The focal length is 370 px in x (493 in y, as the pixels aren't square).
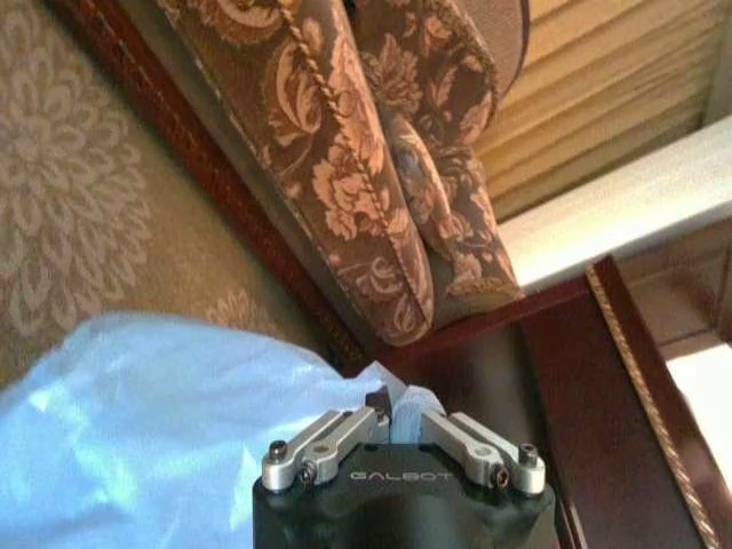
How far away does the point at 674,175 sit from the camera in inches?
86.73

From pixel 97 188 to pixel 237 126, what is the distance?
277 millimetres

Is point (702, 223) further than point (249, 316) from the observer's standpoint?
Yes

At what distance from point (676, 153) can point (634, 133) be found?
552mm

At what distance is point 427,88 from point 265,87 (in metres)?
0.909

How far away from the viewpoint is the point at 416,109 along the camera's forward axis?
1.431 m

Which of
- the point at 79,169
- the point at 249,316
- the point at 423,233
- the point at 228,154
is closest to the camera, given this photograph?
the point at 79,169

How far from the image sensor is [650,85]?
2.542 meters

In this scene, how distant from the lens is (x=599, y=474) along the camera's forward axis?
498mm

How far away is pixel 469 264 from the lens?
130.6cm

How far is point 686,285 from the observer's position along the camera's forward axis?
2.199m

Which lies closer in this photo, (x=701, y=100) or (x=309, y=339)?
(x=309, y=339)

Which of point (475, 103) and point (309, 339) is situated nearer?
point (309, 339)

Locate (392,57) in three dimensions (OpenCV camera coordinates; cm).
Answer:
(7.5, -57.1, 128.0)

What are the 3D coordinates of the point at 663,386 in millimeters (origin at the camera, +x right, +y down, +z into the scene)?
(411, 113, 518)

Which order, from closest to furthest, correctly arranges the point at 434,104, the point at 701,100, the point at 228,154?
the point at 228,154, the point at 434,104, the point at 701,100

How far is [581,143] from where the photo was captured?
281.9 cm

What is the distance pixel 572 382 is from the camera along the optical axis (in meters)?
0.562

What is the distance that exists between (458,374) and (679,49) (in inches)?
112.28

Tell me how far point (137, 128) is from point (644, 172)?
8.892ft

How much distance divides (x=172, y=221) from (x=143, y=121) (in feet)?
0.575

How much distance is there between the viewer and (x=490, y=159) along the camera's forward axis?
2.945 metres

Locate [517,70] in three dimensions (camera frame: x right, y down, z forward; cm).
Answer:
(72.7, -77.5, 183.8)
